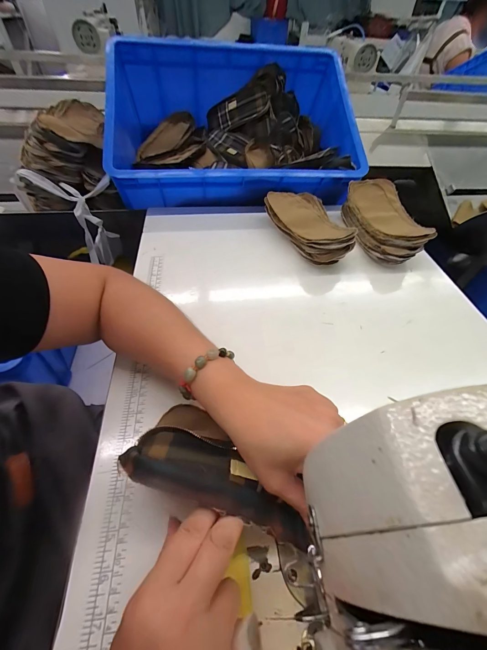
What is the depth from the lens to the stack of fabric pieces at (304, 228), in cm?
49.6
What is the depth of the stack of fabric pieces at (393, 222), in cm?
50.3
